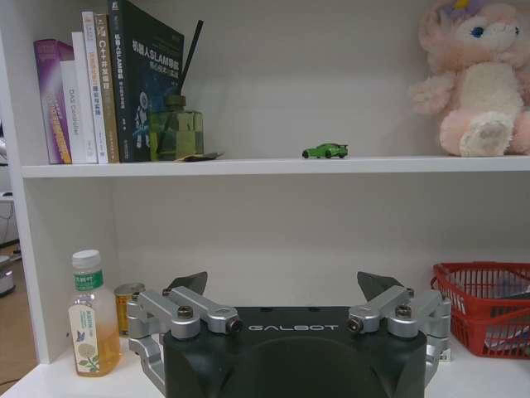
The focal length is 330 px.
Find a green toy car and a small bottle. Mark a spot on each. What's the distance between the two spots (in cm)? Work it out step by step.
Green toy car: at (328, 151), depth ≈ 52.6 cm
Small bottle: at (93, 308), depth ≈ 51.9 cm
Gap across the image ≈ 45.5 cm
Depth gap = 52.6 - 51.9 = 0.7 cm
Straight-line distance = sqrt(gap across the image^2 + depth gap^2) = sqrt(45.5^2 + 0.7^2) = 45.5 cm
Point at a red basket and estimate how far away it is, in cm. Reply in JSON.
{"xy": [490, 319], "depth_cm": 53.1}
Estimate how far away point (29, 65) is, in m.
0.53
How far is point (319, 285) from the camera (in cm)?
74.2
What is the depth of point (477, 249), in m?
0.69
